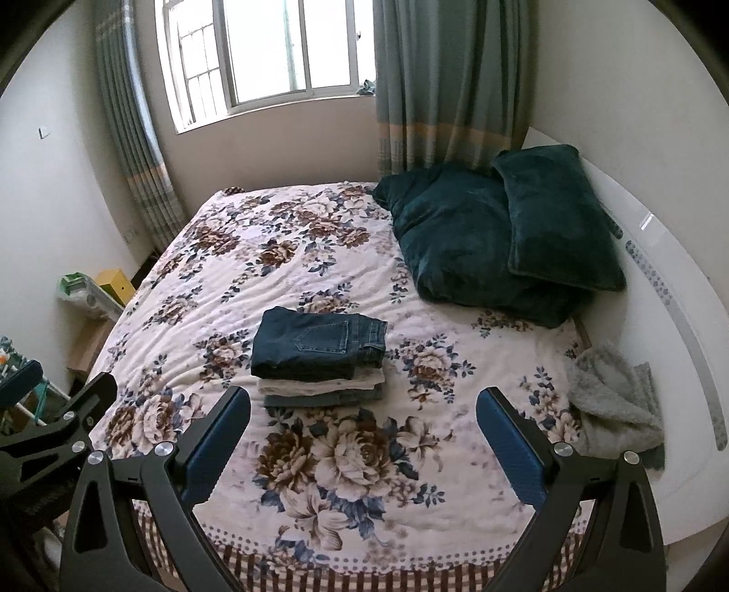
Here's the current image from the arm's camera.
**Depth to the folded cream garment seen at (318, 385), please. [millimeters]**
655 mm or so.

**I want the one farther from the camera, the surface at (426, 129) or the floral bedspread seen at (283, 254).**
The surface at (426, 129).

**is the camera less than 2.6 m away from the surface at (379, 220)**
yes

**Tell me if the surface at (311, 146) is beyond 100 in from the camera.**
no

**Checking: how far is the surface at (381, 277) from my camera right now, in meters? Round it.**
It's 1.00 m away.

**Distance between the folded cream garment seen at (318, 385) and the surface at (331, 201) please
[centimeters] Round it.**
About 105 cm apart.

